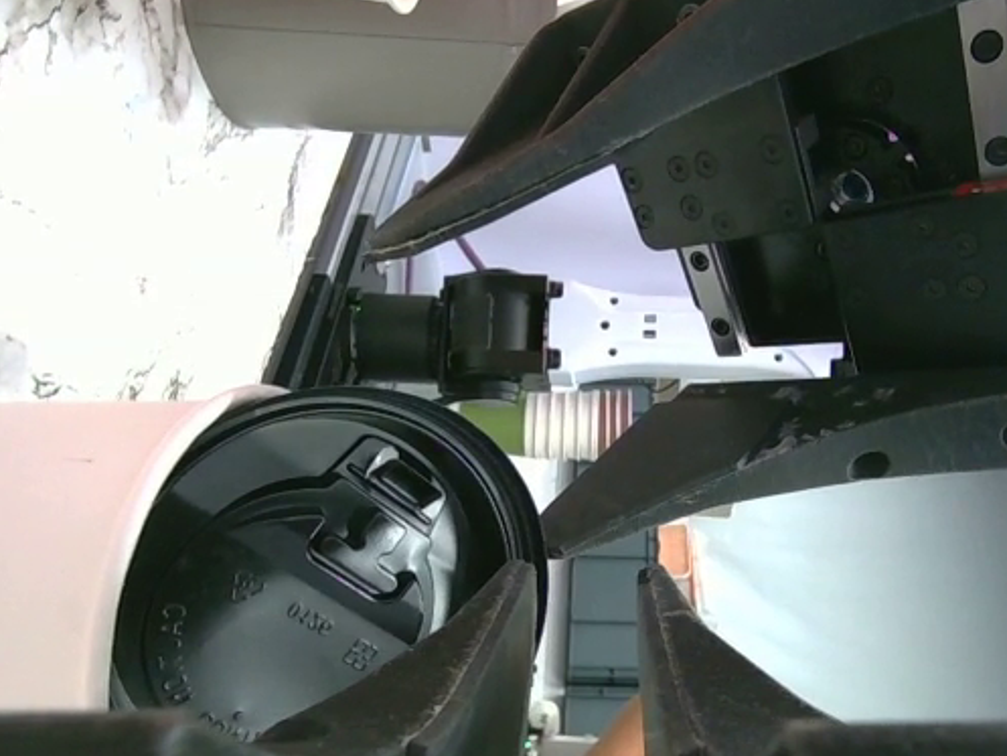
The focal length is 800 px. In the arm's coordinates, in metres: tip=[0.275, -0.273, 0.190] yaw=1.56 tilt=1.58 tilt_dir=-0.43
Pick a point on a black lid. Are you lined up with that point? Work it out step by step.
Black lid: pixel (321, 530)
Spot straight below the gripper: (146, 576)
Offset right in the image ≈ -0.014 m (measured in the arm's xy plane; from this camera angle, the point appears right of the landing spot)
Offset up in the image ≈ -0.012 m (measured in the arm's xy plane; from this camera angle, the point appears above the landing spot)
Image right, in the arm's axes = (cos(yaw), sin(yaw)) = (cos(1.56), sin(1.56)) = (0.011, 1.000)
Image up, in the arm's axes = (-sin(yaw), cos(yaw)) = (-1.000, 0.011)
Move = offset right * image right + offset up * image up = -0.014 * (0.011, 1.000) + (-0.012) * (-1.000, 0.011) = (0.012, -0.014) m
New position = tip + move = (0.275, -0.273) + (0.012, -0.014) = (0.287, -0.287) m
Distance to move = sqrt(0.012^2 + (-0.014)^2) = 0.018 m
Lined up (within 0.02 m)? 0.018 < 0.02, so yes
